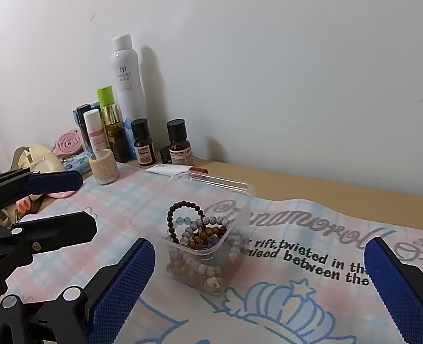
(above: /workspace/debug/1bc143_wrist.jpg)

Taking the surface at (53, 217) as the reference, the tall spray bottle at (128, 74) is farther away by 12 inches.
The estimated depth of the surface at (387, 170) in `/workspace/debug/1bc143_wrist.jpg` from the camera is 12 inches.
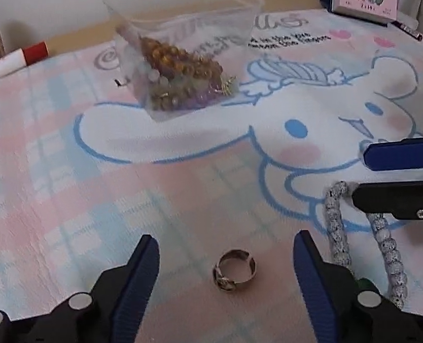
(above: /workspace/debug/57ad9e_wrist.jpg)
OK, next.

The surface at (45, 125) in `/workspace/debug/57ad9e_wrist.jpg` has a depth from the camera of 8 inches.
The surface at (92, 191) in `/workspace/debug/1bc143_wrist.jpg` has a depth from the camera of 16 inches.
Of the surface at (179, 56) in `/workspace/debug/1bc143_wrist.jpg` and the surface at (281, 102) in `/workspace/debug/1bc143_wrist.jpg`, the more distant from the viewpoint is the surface at (179, 56) in `/workspace/debug/1bc143_wrist.jpg`.
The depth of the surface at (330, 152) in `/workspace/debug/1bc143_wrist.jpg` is 14 inches.
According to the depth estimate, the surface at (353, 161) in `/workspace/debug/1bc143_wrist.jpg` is 13 inches from the camera.
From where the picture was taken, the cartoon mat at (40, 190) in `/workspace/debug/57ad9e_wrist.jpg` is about 6 inches away.
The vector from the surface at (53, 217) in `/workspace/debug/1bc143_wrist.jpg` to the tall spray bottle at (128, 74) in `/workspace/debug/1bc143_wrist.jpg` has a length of 14 inches.
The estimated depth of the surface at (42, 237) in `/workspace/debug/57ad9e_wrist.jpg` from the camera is 6 inches.
